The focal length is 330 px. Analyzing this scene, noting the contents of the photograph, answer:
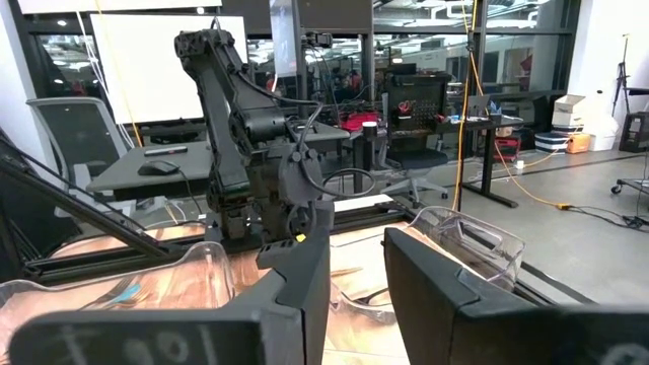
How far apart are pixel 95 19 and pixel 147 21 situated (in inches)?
14.61

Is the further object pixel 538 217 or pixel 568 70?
pixel 568 70

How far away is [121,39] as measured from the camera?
267.3 centimetres

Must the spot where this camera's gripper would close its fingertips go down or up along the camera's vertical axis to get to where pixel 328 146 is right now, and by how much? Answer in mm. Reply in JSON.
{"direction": "up", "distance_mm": 135}

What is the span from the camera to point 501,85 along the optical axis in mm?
4690

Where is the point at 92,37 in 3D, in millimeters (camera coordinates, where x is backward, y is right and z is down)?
(-2765, -2029, -1231)

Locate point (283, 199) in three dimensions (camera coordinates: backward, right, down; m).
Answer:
(-0.406, -0.059, 0.022)

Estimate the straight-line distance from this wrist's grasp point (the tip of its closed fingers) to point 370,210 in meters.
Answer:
0.686

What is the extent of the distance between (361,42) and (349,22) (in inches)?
9.24

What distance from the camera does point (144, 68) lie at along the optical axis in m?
2.776

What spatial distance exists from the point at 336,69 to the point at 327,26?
44.5cm

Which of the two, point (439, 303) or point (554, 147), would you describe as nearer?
point (439, 303)

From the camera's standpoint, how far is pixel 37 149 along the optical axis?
2.749 metres

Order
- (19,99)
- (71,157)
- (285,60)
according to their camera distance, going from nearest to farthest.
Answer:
(285,60), (71,157), (19,99)

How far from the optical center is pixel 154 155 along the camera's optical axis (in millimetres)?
1232

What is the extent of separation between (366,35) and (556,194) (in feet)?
8.379

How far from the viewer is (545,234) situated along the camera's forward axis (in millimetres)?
2467

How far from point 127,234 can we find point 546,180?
4124 millimetres

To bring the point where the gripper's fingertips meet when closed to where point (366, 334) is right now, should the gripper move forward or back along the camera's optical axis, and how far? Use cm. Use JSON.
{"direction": "forward", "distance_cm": 30.7}

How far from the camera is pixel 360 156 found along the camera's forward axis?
292.1 centimetres

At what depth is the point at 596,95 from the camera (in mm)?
4470

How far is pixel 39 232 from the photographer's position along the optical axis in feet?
6.626

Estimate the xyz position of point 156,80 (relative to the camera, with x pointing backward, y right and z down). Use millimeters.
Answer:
(-2829, -1512, -877)

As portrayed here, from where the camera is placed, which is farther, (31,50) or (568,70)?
(568,70)

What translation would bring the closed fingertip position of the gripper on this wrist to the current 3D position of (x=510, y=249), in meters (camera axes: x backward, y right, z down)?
(-0.332, 0.232, 0.074)

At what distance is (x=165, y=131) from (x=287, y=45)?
2294mm

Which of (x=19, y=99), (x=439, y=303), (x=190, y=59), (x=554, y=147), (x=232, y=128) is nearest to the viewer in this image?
(x=439, y=303)
